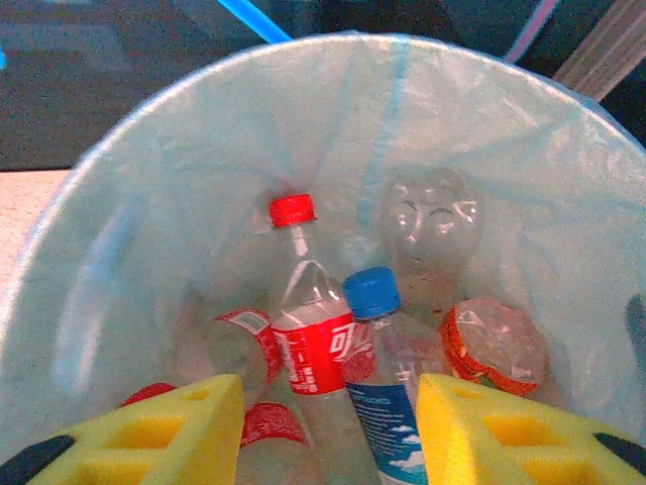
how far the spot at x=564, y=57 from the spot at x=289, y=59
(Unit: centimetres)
~35.4 centimetres
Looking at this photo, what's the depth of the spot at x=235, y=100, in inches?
~7.1 inches
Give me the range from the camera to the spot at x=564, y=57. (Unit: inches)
~15.5 inches
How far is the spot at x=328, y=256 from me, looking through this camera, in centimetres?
~27.8 centimetres
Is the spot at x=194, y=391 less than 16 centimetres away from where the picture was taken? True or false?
True
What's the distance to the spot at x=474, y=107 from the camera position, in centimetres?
~19.4 centimetres
